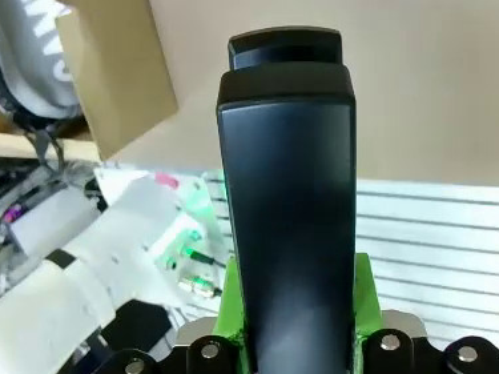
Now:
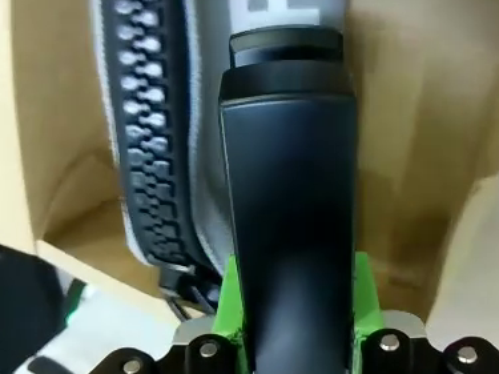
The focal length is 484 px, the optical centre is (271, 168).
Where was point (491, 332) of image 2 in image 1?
hidden
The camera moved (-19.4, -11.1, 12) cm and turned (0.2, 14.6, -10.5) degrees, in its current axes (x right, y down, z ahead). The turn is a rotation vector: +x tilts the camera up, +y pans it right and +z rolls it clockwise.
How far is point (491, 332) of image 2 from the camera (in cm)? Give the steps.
Match in image 1: hidden, so can't triangulate
Depth: about 23.4 cm
